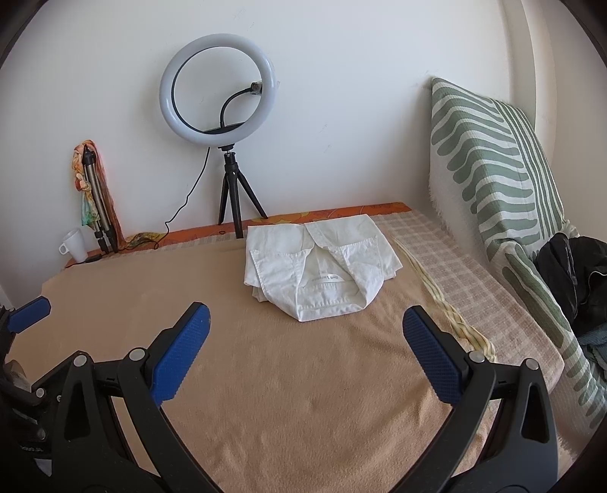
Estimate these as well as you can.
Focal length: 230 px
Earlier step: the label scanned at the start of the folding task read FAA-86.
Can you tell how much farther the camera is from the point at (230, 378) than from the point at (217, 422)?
0.055 meters
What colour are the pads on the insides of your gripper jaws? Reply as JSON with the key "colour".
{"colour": "blue"}
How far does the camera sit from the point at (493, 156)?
0.448 meters
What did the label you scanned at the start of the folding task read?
FAA-86
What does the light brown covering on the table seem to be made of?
It seems to be made of soft fabric.
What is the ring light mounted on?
A black tripod
